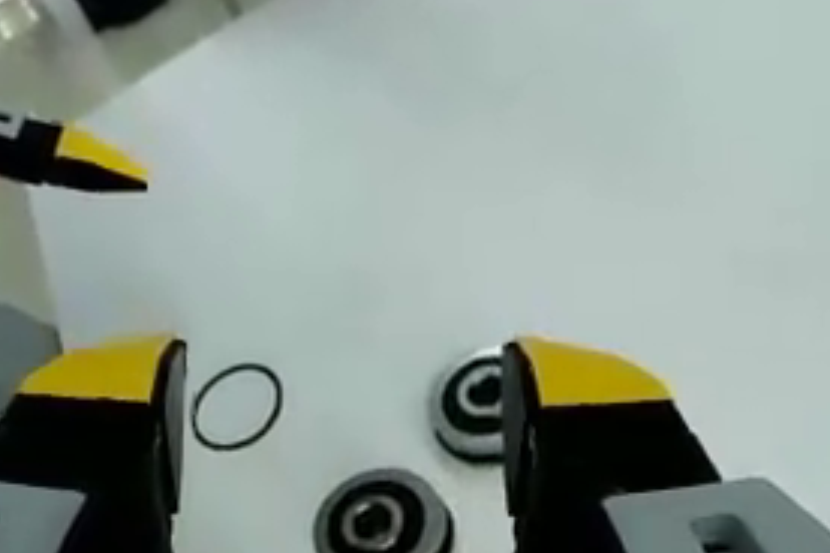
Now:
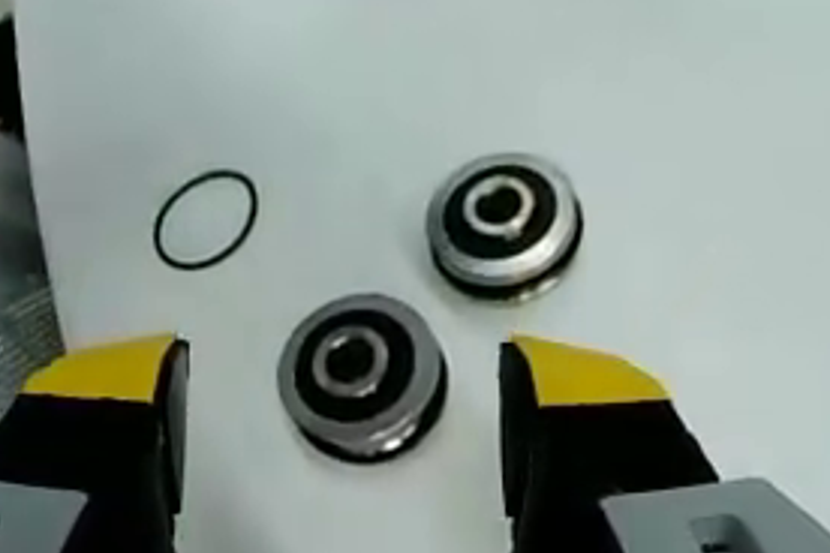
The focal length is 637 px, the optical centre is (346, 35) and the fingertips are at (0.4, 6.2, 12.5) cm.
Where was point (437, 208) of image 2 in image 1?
[436, 395]
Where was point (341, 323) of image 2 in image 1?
[363, 492]
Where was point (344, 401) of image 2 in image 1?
out of view
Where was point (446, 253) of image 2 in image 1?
[447, 432]
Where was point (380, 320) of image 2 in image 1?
[395, 488]
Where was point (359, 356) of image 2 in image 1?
[379, 518]
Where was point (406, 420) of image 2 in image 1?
out of view
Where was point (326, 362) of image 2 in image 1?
[352, 524]
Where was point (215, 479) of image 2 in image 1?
out of view
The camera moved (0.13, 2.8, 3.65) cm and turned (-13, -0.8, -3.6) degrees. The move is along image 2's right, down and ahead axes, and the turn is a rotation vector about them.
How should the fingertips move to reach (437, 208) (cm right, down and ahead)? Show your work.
Match in image 1: (436, 395)
Lens distortion: too large to triangulate
Estimated depth ≈ 17.2 cm
Right of the camera ≈ 2.6 cm
Down from the camera ≈ 4.8 cm
Offset = (right, down, depth) - fingertips = (2.6, 4.8, 17.2) - (0.4, 6.2, 12.5) = (2.2, -1.4, 4.7) cm
Between the fingers? no
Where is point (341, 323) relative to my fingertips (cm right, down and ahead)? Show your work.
Match in image 1: (363, 492)
Lens distortion: too large to triangulate
Estimated depth ≈ 15.1 cm
Right of the camera ≈ -0.1 cm
Down from the camera ≈ 7.3 cm
Offset = (right, down, depth) - fingertips = (-0.1, 7.3, 15.1) - (0.4, 6.2, 12.5) = (-0.5, 1.1, 2.6) cm
Between the fingers? no
